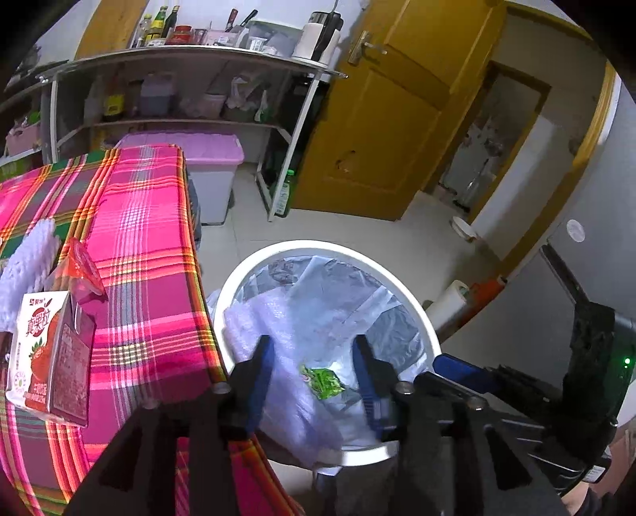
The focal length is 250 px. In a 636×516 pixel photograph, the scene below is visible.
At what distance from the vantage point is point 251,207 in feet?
3.737

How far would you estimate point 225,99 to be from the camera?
833 mm

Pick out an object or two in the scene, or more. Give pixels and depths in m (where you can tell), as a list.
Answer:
- plaid table (139, 238): 0.174 m
- red plastic cup (80, 270)
- juice carton (48, 353)
- small green wrapper (323, 382): 0.311 m
- white bin (417, 314): 0.281 m
- white foam sheet (286, 357)

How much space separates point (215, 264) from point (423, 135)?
125.9 cm

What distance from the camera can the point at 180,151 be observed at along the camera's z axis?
1.013ft

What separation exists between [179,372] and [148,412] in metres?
0.065

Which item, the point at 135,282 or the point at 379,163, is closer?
the point at 135,282

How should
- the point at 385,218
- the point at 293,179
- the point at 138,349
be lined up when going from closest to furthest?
the point at 138,349 → the point at 293,179 → the point at 385,218

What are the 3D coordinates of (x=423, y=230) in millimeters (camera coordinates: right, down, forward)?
(821, -359, 1712)

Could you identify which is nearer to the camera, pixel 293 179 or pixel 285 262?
pixel 285 262

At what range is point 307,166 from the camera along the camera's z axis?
3.521 ft

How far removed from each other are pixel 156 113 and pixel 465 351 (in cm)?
150.5

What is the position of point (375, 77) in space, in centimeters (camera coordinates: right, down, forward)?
(26.7, -88.6, 78.6)

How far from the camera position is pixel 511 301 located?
19.95 inches

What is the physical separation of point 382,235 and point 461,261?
2.508 feet

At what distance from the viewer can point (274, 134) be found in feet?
3.585

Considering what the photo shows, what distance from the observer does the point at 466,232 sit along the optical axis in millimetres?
1932

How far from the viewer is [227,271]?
0.838 m
